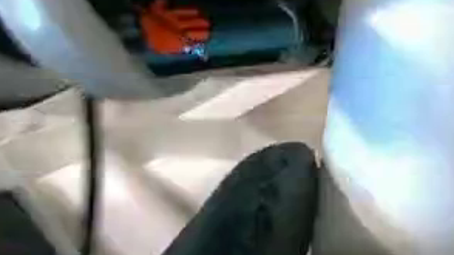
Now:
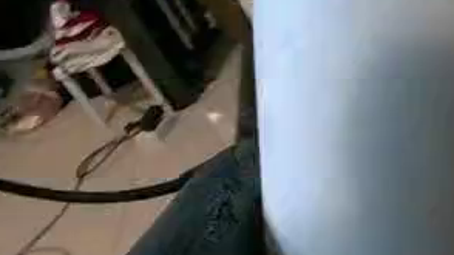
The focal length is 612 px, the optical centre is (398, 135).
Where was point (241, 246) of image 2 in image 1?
on the gripper
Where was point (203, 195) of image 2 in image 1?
on the gripper
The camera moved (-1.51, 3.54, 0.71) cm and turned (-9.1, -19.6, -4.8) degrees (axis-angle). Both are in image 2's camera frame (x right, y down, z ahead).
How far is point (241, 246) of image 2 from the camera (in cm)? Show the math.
In image 1: it moves with the camera, so can't triangulate
Estimated depth ≈ 7.7 cm
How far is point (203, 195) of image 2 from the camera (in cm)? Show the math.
In image 1: it moves with the camera, so can't triangulate
Estimated depth ≈ 8.2 cm
